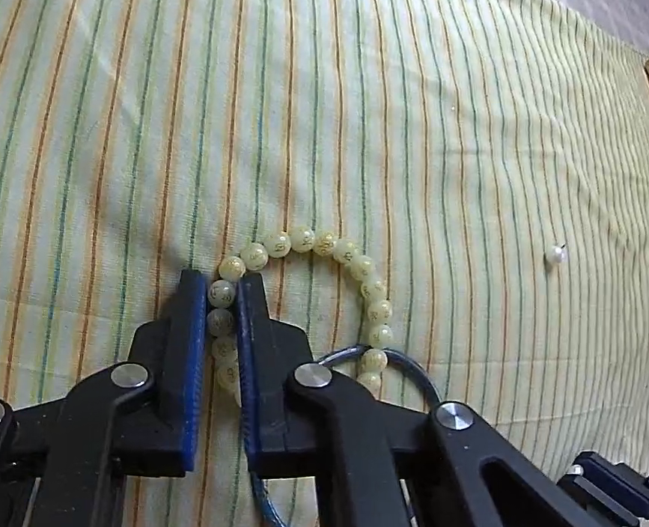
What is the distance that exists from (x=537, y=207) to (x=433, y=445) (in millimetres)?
150

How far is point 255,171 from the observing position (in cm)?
13.2

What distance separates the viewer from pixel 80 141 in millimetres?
108

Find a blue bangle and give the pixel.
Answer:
[418,373]

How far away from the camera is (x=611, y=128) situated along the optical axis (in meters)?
0.241

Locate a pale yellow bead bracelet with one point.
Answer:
[302, 240]

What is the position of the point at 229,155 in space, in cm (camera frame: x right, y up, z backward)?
(-2.7, 3.1, -12.8)

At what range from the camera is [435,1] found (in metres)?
0.182

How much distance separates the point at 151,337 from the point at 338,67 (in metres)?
0.110

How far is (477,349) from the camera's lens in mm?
165

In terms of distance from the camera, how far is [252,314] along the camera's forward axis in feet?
0.340

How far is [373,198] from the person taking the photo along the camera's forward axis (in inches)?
5.95

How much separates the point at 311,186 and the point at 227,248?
33mm

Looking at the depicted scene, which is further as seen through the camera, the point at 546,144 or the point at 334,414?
the point at 546,144

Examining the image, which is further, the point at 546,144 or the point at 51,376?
the point at 546,144

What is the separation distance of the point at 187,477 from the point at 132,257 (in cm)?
6.4

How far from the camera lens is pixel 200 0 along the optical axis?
129 millimetres

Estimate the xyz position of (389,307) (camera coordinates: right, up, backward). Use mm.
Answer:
(21, -14, -147)
